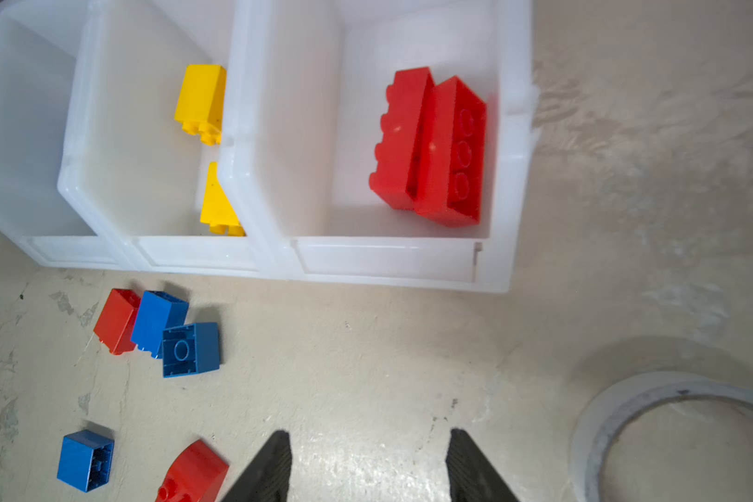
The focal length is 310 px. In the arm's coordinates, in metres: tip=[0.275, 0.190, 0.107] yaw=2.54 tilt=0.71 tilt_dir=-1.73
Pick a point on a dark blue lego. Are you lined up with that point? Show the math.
Dark blue lego: pixel (190, 344)
Where the gripper would land if it went straight down: (422, 392)
Gap right in the picture ≈ -0.157 m
Gap up in the picture ≈ 0.024 m
Picture right, in the arm's axes = (cos(yaw), sin(yaw)) = (cos(2.54), sin(2.54)) = (-0.824, 0.566)
Picture up, in the arm's axes = (-sin(yaw), cos(yaw)) = (-0.566, -0.824)
Move = gap right × picture right + gap up × picture up = -0.157 × (-0.824, 0.566) + 0.024 × (-0.566, -0.824) = (0.116, -0.109) m
Target = tip + move = (0.275, 0.190) + (0.116, -0.109) = (0.391, 0.081) m
Distance to move = √(0.116² + (-0.109)²) = 0.159 m
Lined up (within 0.02 m)? 0.159 ≥ 0.02, so no
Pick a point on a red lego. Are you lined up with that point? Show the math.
Red lego: pixel (196, 473)
Where the gripper would land if it went straight down: (422, 392)
Gap right in the picture ≈ -0.152 m
Gap up in the picture ≈ -0.056 m
Picture right, in the arm's axes = (cos(yaw), sin(yaw)) = (cos(2.54), sin(2.54)) = (-0.824, 0.566)
Picture up, in the arm's axes = (-sin(yaw), cos(yaw)) = (-0.566, -0.824)
Move = gap right × picture right + gap up × picture up = -0.152 × (-0.824, 0.566) + (-0.056) × (-0.566, -0.824) = (0.157, -0.040) m
Target = tip + move = (0.275, 0.190) + (0.157, -0.040) = (0.432, 0.150) m
Distance to move = √(0.157² + (-0.040)²) = 0.162 m
Lined up (within 0.02 m)? 0.162 ≥ 0.02, so no
